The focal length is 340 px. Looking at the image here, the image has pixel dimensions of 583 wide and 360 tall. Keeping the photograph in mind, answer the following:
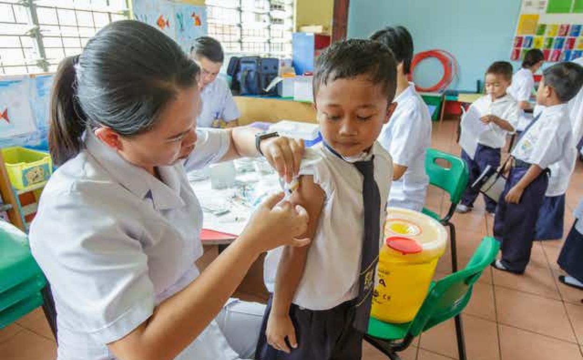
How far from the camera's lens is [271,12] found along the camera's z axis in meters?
5.25

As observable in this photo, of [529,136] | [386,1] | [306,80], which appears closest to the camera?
[529,136]

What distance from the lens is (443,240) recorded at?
4.24ft

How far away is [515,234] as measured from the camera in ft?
7.72

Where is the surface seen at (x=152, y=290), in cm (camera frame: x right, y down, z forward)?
(-26, 21, 64)

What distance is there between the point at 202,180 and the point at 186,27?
230 cm

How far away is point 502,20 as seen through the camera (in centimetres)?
644

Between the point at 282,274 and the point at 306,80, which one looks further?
the point at 306,80

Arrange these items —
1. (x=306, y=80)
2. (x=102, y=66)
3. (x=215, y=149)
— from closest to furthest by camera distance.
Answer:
(x=102, y=66) → (x=215, y=149) → (x=306, y=80)

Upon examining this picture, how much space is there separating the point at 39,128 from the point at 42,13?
0.82 meters

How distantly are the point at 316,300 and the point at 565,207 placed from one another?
372 cm

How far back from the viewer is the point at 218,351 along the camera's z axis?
38.4 inches

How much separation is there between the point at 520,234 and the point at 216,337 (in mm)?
2228

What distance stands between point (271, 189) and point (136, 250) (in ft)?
3.30

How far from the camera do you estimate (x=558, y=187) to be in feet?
8.17

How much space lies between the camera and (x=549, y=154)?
6.76ft

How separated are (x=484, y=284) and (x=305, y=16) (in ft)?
16.2

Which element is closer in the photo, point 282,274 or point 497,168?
point 282,274

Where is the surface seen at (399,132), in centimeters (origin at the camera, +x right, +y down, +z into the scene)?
(56, -25, 176)

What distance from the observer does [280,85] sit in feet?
10.6

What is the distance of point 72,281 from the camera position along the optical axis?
61 centimetres

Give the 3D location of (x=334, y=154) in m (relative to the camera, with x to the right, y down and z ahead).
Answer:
(0.11, -0.07, 0.89)

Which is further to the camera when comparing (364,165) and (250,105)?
(250,105)
